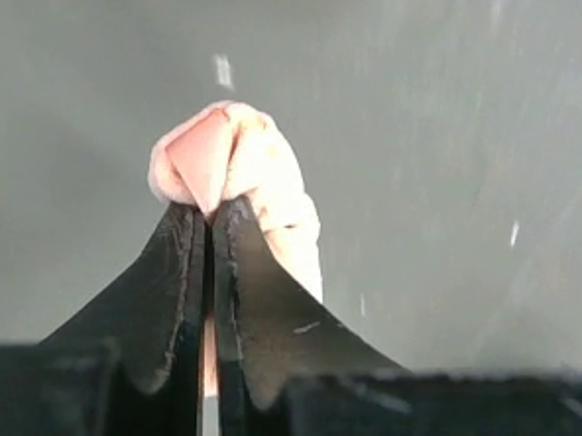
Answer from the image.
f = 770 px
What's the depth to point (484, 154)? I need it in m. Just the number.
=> 0.253
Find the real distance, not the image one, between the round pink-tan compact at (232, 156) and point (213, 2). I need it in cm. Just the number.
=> 10.2
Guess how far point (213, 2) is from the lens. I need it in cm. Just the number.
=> 22.8
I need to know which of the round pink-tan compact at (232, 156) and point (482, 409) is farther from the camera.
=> round pink-tan compact at (232, 156)
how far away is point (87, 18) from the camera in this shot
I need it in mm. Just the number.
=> 222
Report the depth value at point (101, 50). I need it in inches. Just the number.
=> 8.8
